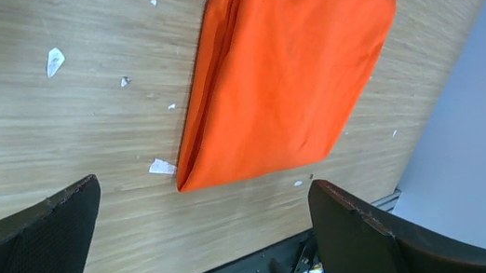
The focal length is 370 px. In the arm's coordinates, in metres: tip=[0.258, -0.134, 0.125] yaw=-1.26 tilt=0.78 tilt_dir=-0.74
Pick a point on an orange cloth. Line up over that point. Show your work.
Orange cloth: pixel (295, 28)
Going straight down, the gripper lands at: (85, 96)
Gap right in the image ≈ 0.167 m
Gap up in the image ≈ 0.020 m
Image right, in the arm's axes = (cos(yaw), sin(yaw)) = (cos(-1.26), sin(-1.26)) = (0.306, -0.952)
Image up, in the arm's axes = (-sin(yaw), cos(yaw)) = (0.952, 0.306)
Move = gap right × image right + gap up × image up = 0.167 × (0.306, -0.952) + 0.020 × (0.952, 0.306) = (0.070, -0.153) m
New position = tip + move = (0.258, -0.134) + (0.070, -0.153) = (0.328, -0.287) m
Distance to move = √(0.070² + (-0.153)²) = 0.168 m
Already lined up (within 0.02 m)? 0.168 ≥ 0.02, so no
